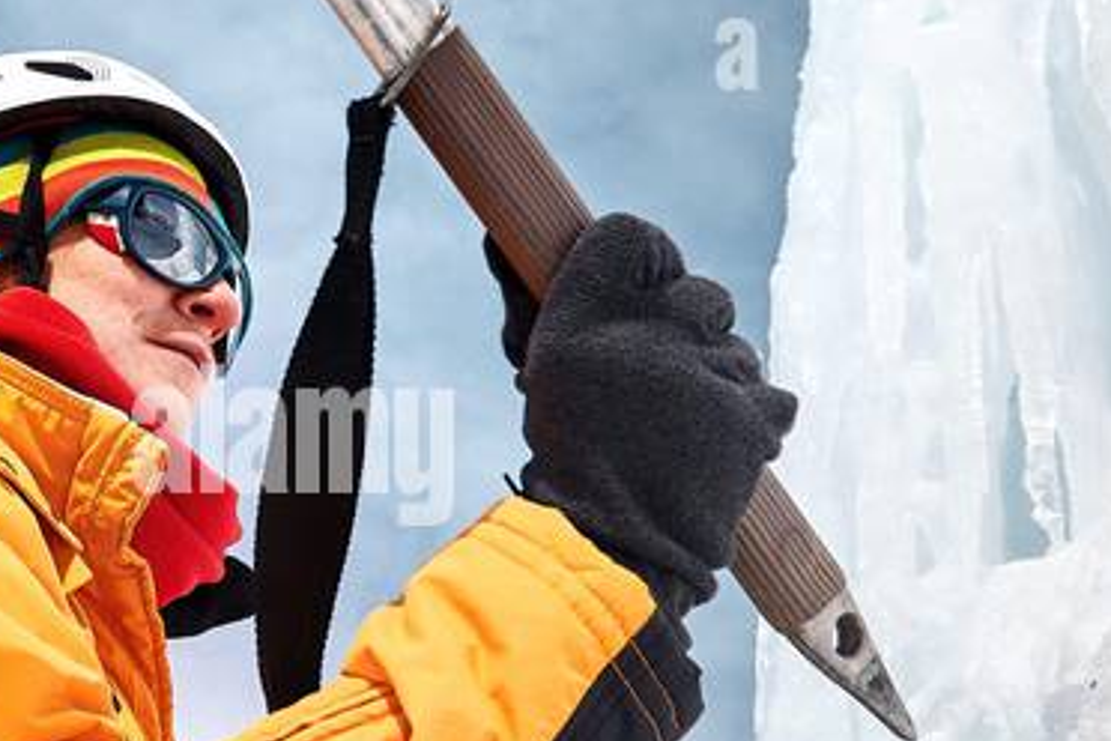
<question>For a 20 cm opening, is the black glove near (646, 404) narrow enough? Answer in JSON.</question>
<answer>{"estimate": true}</answer>
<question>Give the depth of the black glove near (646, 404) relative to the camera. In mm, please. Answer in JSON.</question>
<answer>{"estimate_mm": 896}</answer>
